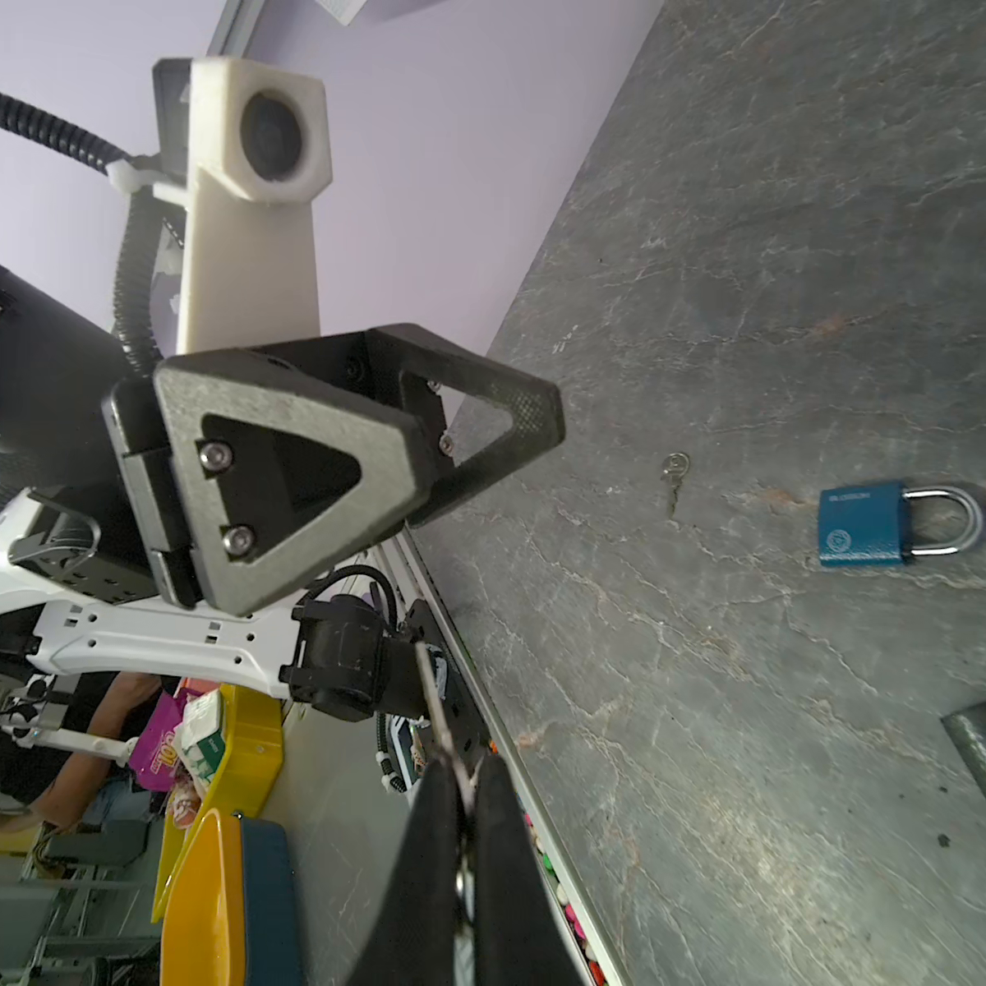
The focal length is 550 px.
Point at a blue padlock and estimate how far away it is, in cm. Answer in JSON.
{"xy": [863, 524], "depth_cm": 26.2}
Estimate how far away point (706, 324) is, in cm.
40.8
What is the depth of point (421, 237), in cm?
67.7
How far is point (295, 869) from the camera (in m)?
0.66
